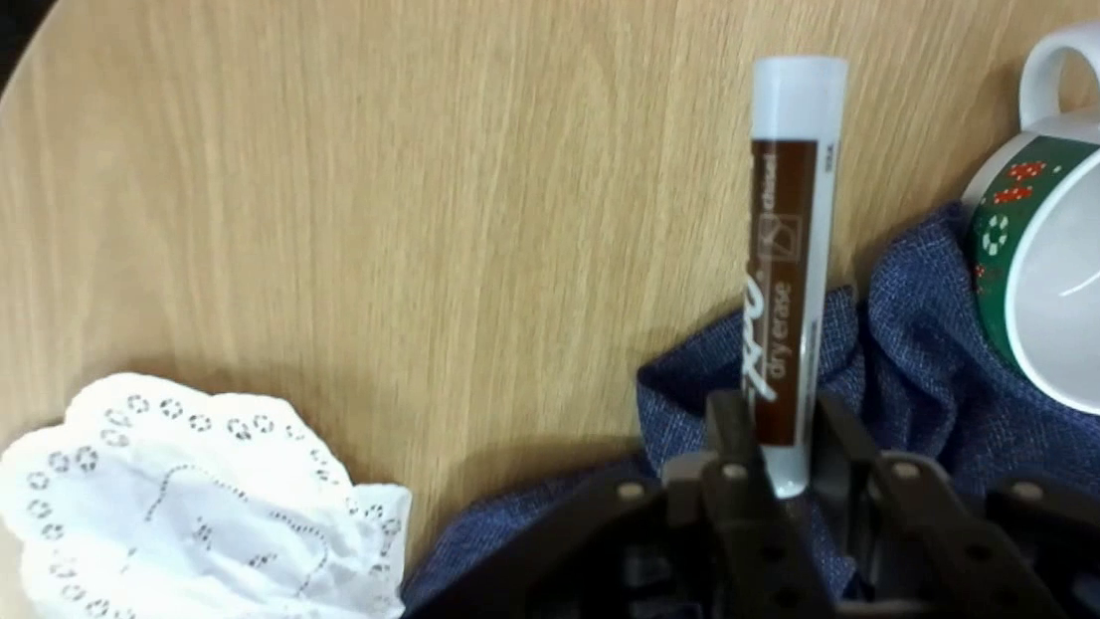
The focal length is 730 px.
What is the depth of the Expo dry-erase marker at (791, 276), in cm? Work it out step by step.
Actual span ≈ 1.6 cm
Edges: (746, 274), (827, 278)
Apparent span = √((827 − 746)² + (278 − 274)²) = 81 px
Distance = focal length × actual span ÷ apparent span = 730 × 1.6 ÷ 81 = 14.4 cm
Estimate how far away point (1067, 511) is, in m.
0.114
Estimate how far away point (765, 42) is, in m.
0.317
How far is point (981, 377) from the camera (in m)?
0.378
